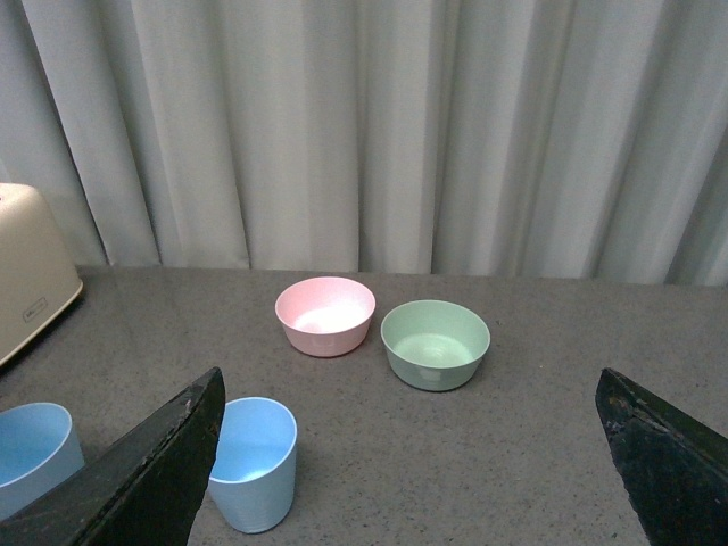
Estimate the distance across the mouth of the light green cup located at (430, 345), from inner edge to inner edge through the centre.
0.11 meters.
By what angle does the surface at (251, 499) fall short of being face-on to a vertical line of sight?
83°.
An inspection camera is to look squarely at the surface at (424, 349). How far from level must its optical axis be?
80°.
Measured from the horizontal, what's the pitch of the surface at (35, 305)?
90°.
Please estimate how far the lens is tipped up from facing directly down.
60°.
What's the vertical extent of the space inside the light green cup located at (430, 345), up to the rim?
0.04 meters.
